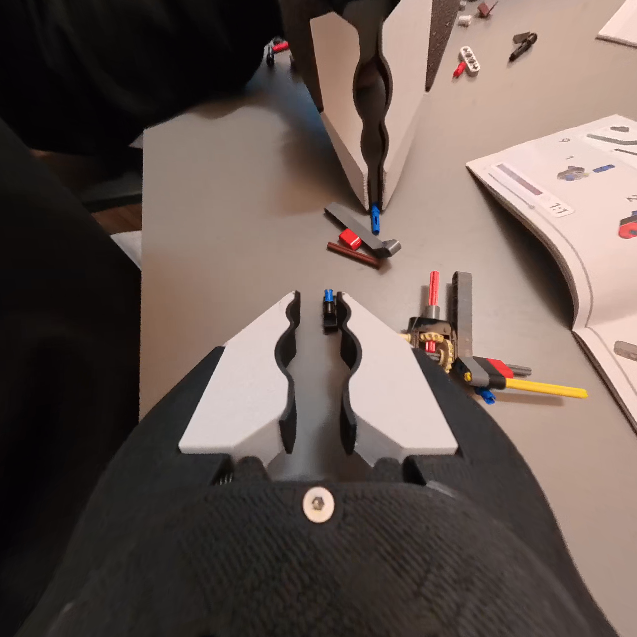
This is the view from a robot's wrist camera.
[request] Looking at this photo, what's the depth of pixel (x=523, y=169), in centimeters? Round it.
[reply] Approx. 17 centimeters
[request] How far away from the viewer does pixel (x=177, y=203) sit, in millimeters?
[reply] Approx. 221 millimeters
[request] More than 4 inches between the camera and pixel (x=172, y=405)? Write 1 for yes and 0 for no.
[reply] 0
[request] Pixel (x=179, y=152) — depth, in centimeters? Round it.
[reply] Approx. 24 centimeters
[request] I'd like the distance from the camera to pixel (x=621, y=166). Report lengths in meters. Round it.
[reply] Approx. 0.15 meters
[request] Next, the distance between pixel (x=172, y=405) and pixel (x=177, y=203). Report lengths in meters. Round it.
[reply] Approx. 0.20 meters
